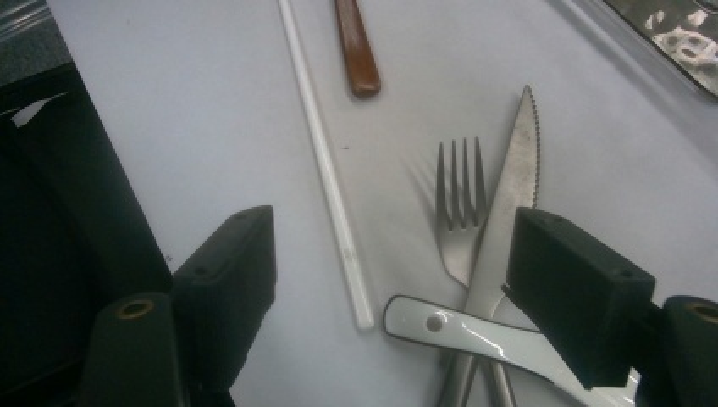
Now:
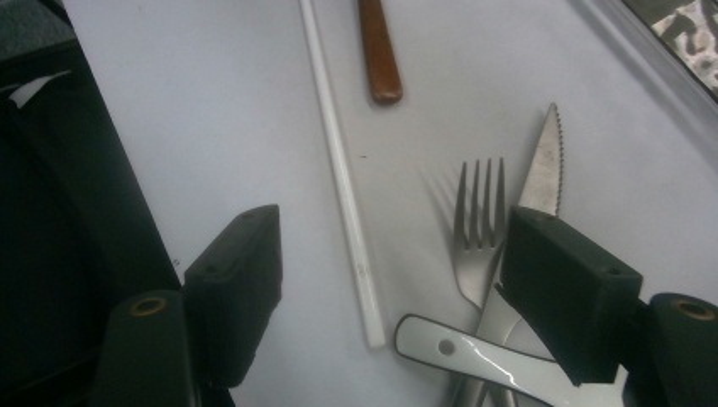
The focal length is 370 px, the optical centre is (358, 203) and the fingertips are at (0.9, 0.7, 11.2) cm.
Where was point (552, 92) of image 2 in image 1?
[526, 76]
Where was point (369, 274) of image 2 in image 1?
[356, 260]
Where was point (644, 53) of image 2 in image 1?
[613, 34]
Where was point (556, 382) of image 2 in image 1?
[545, 353]
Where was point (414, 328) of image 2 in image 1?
[402, 308]
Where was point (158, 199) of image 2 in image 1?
[150, 199]
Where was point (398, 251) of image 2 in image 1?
[384, 235]
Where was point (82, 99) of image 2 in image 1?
[77, 115]
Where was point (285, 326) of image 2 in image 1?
[275, 315]
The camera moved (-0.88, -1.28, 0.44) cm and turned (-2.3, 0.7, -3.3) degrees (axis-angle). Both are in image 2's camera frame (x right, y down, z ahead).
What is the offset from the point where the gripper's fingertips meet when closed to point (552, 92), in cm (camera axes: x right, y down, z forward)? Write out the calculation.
Same point in image 1: (526, 76)
Lens distortion: small
Without the rotation = (526, 76) rotated by (2.3, -0.7, 3.3) degrees = (530, 70)
Shift in x = 530 - 552 = -22 px
Pixels from centre = 530 - 358 = 172 px
Depth = (focal length * move right - pixels from centre * move ahead) / shift = (370 * (-0.88) - 172 * 0.44) / (-22) = (-325.6 - 75.68) / (-22) = -401.28 / (-22) = 18.2 cm
Right of the camera = (x - centre x) * depth / focal length = (552 - 358) * 18.2 / 370 = 9.5 cm
Down from the camera = (y - centre y) * depth / focal length = (92 - 203) * 18.2 / 370 = -5.5 cm
From the fingertips = (right, down, depth) - fingertips = (9.5, -5.5, 18.2) - (0.9, 0.7, 11.2) = (8.6, -6.2, 7.0) cm
Between the fingers? no
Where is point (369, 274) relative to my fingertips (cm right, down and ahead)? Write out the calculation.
Same point in image 1: (356, 260)
Lens distortion: small
Without the rotation = (356, 260) rotated by (2.3, -0.7, 3.3) degrees = (349, 245)
Shift in y = 245 - 274 = -29 px
Pixels from centre = 245 - 203 = 42 px
Depth = (focal length * move down - pixels from centre * move ahead) / shift = (370 * (-1.28) - 42 * 0.44) / (-29) = (-473.6 - 18.48) / (-29) = -492.08 / (-29) = 17.0 cm
Right of the camera = (x - centre x) * depth / focal length = (369 - 358) * 17.0 / 370 = 0.5 cm
Down from the camera = (y - centre y) * depth / focal length = (274 - 203) * 17.0 / 370 = 3.3 cm
From the fingertips = (right, down, depth) - fingertips = (0.5, 3.3, 17.0) - (0.9, 0.7, 11.2) = (-0.4, 2.6, 5.8) cm
Between the fingers? no
